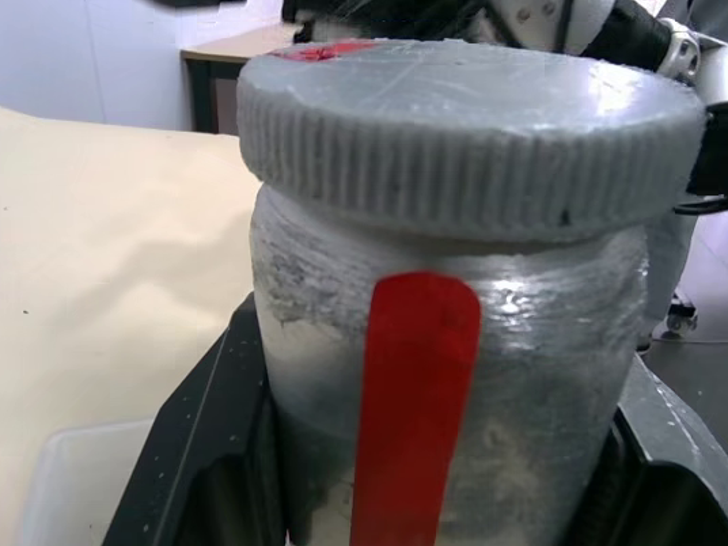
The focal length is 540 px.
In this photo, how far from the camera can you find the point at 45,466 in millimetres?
237

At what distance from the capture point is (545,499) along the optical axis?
60mm

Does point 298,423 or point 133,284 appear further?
point 133,284

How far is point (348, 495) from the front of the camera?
0.061 metres

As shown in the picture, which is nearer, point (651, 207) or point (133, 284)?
point (651, 207)

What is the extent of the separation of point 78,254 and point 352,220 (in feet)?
1.350

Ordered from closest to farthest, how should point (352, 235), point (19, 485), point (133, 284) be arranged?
point (352, 235) → point (19, 485) → point (133, 284)

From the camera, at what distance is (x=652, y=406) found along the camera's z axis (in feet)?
0.208

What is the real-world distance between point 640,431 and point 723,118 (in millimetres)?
292

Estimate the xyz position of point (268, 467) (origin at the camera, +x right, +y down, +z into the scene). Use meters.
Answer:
(-0.011, 0.023, 0.064)

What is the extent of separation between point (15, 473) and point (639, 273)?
266 millimetres

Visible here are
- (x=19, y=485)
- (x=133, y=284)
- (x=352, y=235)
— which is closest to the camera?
(x=352, y=235)

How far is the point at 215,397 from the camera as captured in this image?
0.208 feet

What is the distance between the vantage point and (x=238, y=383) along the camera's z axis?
6.5 cm

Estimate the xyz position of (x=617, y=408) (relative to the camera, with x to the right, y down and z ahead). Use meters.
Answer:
(0.030, 0.016, 0.063)

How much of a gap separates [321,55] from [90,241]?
1.350ft

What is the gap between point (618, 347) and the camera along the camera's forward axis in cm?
5.8

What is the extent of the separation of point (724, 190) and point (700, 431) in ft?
0.990

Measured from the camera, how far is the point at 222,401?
0.206ft

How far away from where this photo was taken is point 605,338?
2.25 inches

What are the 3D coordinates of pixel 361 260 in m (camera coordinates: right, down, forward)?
(0.000, -0.001, 0.055)

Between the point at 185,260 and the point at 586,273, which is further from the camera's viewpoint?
the point at 185,260
